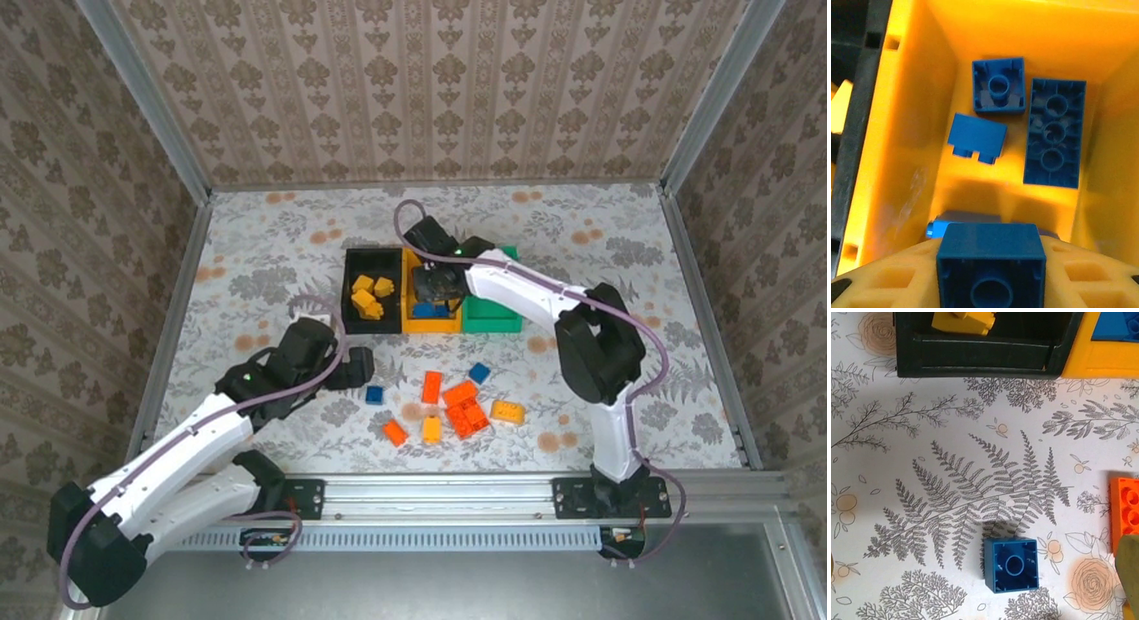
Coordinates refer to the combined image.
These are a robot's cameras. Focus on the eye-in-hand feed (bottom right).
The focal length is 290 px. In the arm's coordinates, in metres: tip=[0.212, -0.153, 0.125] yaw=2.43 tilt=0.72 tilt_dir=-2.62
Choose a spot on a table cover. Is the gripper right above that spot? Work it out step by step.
Table cover: pixel (951, 452)
Where the gripper would land: (928, 529)
Offset right in the image ≈ 0.016 m
Offset up in the image ≈ 0.055 m
Image right, in the arm's axes = (cos(yaw), sin(yaw)) = (cos(2.43), sin(2.43)) = (-0.757, 0.653)
Image up, in the arm's axes = (-sin(yaw), cos(yaw)) = (-0.653, -0.757)
Move = offset right × image right + offset up × image up = 0.016 × (-0.757, 0.653) + 0.055 × (-0.653, -0.757) = (-0.048, -0.031) m
Target = tip + move = (0.212, -0.153) + (-0.048, -0.031) = (0.164, -0.184) m
Length of the move = √((-0.048)² + (-0.031)²) = 0.057 m
Lined up (within 0.02 m)? 0.057 ≥ 0.02, so no
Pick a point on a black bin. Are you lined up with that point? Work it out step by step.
Black bin: pixel (980, 346)
Where the gripper would land: (928, 529)
Offset right in the image ≈ 0.026 m
Offset up in the image ≈ 0.118 m
Image right, in the arm's axes = (cos(yaw), sin(yaw)) = (cos(2.43), sin(2.43)) = (-0.757, 0.653)
Image up, in the arm's axes = (-sin(yaw), cos(yaw)) = (-0.653, -0.757)
Move = offset right × image right + offset up × image up = 0.026 × (-0.757, 0.653) + 0.118 × (-0.653, -0.757) = (-0.097, -0.072) m
Target = tip + move = (0.212, -0.153) + (-0.097, -0.072) = (0.115, -0.225) m
Length of the move = √((-0.097)² + (-0.072)²) = 0.121 m
Lined up (within 0.02 m)? 0.121 ≥ 0.02, so no
